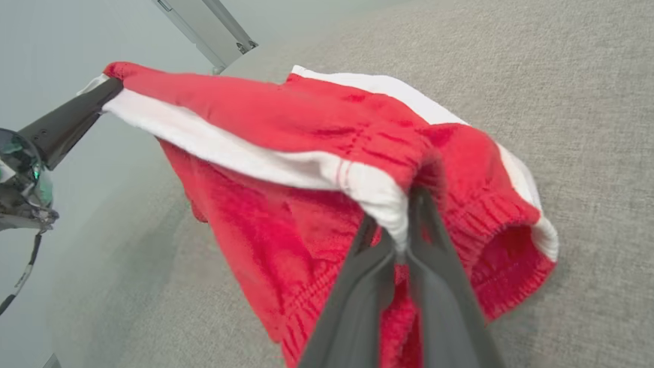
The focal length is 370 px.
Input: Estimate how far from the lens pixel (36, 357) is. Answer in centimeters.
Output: 87.6 centimeters.
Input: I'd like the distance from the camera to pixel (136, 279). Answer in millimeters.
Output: 331 millimeters.
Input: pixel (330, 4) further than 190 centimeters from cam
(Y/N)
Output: N.
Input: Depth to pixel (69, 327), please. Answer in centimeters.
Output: 36.6 centimeters.
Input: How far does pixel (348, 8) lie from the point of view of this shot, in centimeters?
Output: 79.3 centimeters.
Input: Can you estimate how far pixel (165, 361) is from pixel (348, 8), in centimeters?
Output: 74.9 centimeters.
